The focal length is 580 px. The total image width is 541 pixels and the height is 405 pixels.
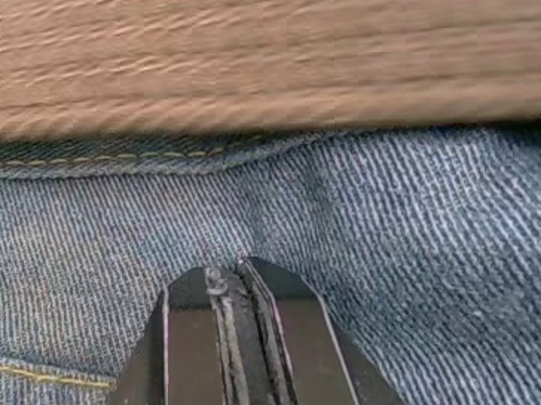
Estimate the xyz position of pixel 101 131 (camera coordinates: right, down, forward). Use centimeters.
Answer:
(-2.8, -1.2, 9.6)

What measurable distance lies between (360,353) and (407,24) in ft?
0.172

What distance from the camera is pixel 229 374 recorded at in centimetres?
6.6

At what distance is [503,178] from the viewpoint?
0.086 m

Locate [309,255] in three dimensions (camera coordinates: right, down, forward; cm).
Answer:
(0.6, 0.8, 9.3)

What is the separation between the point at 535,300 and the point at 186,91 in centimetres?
5.9

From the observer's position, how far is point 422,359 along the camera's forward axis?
0.086m

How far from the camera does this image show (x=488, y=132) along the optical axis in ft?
0.288

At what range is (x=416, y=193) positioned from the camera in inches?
3.45

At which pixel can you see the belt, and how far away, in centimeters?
(164, 51), 9.5 centimeters

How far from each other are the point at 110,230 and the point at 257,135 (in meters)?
0.031

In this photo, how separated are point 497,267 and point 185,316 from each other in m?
0.043

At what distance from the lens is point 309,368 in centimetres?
6.6

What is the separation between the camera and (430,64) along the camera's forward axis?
93mm

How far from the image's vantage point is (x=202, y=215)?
10.0 cm
